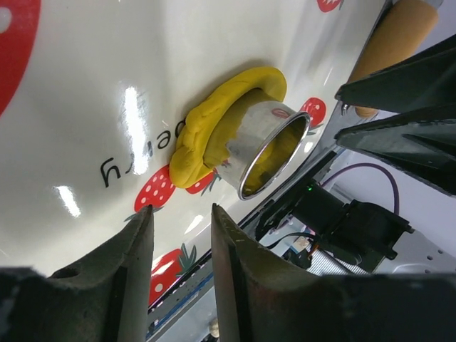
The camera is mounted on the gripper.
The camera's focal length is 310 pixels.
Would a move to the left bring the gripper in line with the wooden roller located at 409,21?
No.

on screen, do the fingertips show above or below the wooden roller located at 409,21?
Below.

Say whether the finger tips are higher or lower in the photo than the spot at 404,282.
Higher.

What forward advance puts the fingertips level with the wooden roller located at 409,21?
19.7cm.

